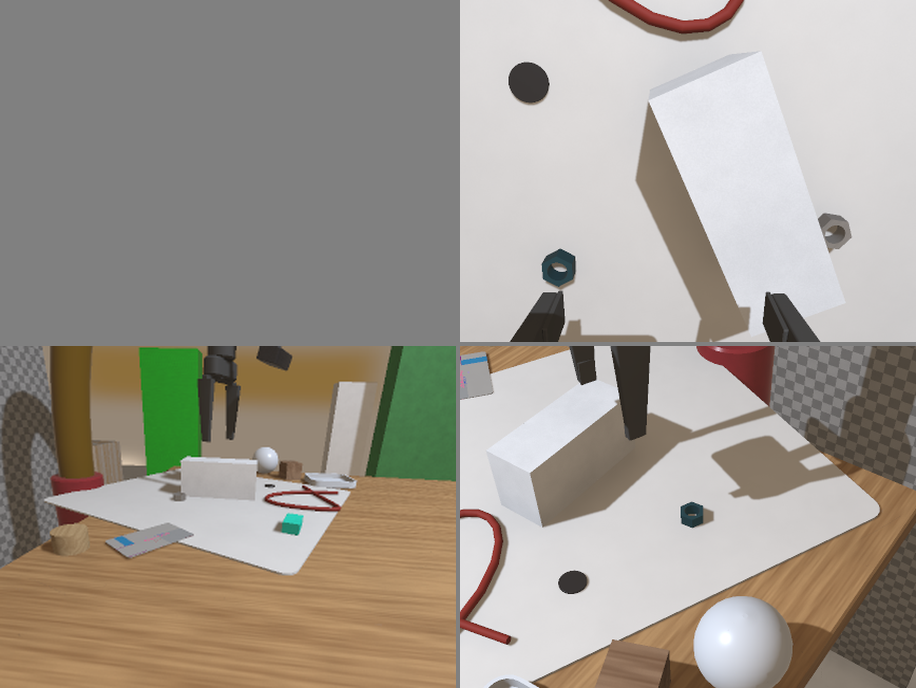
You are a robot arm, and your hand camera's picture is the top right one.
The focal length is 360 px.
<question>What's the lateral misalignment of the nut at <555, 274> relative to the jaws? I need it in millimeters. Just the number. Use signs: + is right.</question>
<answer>-70</answer>
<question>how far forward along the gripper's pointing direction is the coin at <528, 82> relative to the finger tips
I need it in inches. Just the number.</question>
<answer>3.5</answer>
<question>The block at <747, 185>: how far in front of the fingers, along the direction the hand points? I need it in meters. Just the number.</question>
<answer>0.029</answer>
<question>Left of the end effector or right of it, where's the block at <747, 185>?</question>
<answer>right</answer>
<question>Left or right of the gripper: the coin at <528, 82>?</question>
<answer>left</answer>
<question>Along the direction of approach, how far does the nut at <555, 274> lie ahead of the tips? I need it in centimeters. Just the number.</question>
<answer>8.6</answer>
